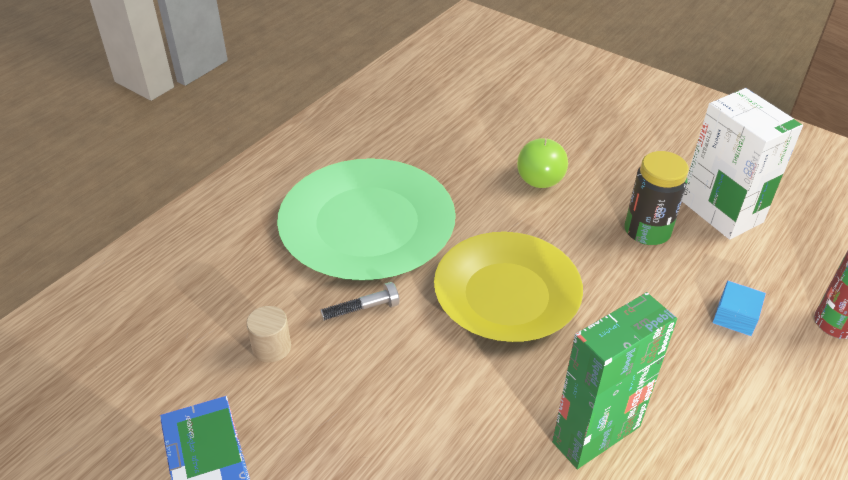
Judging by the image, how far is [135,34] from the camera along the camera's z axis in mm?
2366

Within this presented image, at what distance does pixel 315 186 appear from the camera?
3.837ft

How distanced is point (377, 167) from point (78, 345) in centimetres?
46.8

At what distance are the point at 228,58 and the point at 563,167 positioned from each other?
182.3 centimetres

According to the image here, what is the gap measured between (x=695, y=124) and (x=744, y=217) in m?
0.254

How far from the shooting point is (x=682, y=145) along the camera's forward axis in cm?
126.0

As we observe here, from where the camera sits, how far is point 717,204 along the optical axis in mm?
1108

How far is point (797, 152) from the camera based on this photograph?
1249 millimetres

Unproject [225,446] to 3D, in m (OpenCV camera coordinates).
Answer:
(-0.160, 0.167, 0.665)

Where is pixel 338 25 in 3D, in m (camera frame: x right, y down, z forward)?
(-0.295, -0.741, 2.849)

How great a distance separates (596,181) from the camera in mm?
1199

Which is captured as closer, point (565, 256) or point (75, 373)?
point (75, 373)

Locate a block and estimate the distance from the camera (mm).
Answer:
[739,308], 984 mm

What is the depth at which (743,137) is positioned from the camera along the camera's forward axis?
1.025 m

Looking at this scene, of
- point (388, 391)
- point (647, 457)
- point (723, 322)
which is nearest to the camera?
point (647, 457)

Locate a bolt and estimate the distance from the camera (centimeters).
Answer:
[363, 302], 100.2 centimeters

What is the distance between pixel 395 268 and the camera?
1.054 m

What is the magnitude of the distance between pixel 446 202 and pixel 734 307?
39.8 cm
